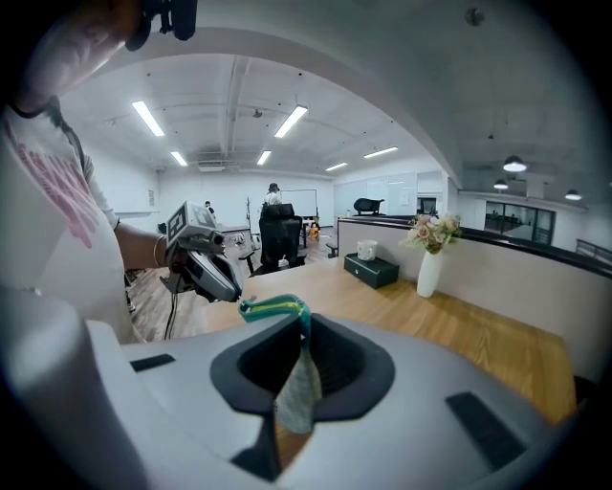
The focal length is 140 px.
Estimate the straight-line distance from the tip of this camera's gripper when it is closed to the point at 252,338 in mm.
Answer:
47

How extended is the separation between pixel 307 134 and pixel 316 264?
4423mm

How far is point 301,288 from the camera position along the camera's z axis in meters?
0.58

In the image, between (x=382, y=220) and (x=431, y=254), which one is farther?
(x=382, y=220)

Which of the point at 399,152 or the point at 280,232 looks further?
the point at 399,152

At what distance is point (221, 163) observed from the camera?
4.40m

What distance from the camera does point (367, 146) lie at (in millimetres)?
4280

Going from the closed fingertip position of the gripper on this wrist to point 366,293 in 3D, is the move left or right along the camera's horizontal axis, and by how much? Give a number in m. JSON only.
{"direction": "right", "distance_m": 0.247}

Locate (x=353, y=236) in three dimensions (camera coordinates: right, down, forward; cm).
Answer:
(29.3, -2.6, 85.4)

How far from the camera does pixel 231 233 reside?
2.62m

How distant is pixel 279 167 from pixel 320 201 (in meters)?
2.21

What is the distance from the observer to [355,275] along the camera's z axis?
2.143ft

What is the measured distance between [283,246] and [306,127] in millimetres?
3651

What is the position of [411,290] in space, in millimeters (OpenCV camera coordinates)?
(437, 204, 495)

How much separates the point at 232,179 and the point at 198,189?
4.400ft

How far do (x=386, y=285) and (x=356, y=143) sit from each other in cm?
520.1

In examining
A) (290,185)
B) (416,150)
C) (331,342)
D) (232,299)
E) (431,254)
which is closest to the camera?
(331,342)

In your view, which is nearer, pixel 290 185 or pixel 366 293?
pixel 366 293

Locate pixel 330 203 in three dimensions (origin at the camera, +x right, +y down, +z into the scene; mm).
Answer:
(1049, -1597, 5903)

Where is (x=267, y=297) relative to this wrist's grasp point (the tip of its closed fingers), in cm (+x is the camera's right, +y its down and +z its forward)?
(-14.0, 16.2, 41.3)

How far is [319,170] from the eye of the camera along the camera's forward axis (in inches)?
230.81

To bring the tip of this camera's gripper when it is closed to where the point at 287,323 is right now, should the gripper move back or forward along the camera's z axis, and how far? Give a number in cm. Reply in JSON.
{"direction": "back", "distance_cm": 1.9}

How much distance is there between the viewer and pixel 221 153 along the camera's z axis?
4.09 meters

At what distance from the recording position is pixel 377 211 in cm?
135.8

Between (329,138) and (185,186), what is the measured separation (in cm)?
532.1

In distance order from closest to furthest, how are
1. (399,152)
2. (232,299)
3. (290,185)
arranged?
(232,299)
(399,152)
(290,185)

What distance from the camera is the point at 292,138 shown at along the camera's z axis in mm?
3902
